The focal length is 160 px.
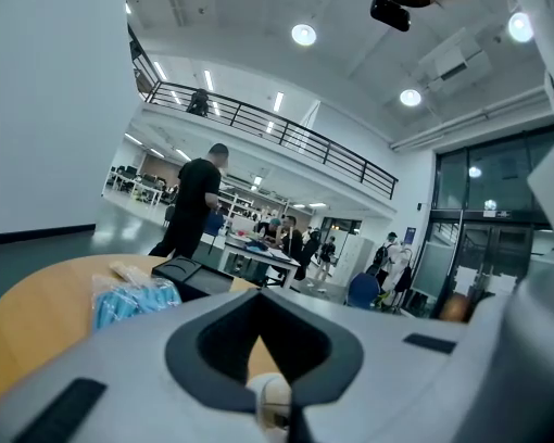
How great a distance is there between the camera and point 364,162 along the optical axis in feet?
14.322

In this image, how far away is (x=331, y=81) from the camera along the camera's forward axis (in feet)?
11.800

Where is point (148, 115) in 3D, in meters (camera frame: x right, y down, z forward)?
(-3.060, -2.525, 2.769)

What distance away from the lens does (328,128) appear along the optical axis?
164.50 inches

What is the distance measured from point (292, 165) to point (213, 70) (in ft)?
13.260

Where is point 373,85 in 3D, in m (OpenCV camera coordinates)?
(2.851, -3.805, 3.467)

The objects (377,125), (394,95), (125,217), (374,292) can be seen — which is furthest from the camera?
(377,125)

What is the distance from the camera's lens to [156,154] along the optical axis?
4.609m

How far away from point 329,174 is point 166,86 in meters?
5.012

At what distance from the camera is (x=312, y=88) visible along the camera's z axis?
367.3 centimetres

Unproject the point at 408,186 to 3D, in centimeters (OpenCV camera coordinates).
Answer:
(403.5, -99.8, 424.8)

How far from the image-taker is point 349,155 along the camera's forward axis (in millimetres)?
4284

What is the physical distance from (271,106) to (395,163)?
184.27 inches

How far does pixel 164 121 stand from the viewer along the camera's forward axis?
2897mm

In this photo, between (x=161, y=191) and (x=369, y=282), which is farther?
(x=161, y=191)

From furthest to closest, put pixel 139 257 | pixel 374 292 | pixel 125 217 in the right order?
pixel 125 217 → pixel 374 292 → pixel 139 257

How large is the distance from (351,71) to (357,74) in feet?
0.676

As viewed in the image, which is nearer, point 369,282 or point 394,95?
point 369,282

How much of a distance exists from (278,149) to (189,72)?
170.38 inches

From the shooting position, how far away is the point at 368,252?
495.3 cm

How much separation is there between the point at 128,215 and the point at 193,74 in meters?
4.937

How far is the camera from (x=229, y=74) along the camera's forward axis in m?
3.773

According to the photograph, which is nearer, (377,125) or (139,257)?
(139,257)
